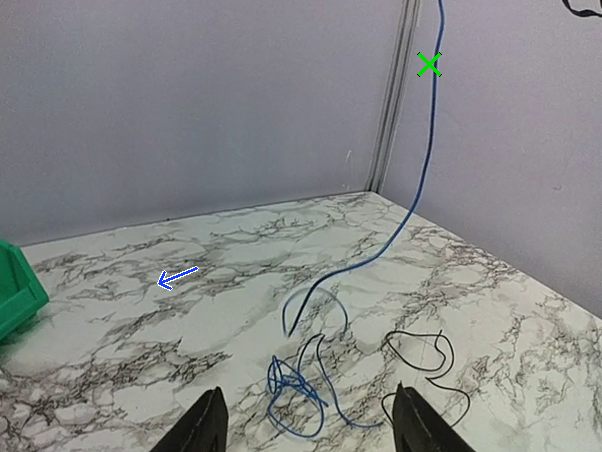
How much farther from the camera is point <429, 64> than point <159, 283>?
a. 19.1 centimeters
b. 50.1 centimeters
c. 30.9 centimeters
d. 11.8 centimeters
c

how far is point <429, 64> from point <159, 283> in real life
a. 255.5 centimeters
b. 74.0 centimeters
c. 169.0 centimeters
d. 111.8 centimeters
b

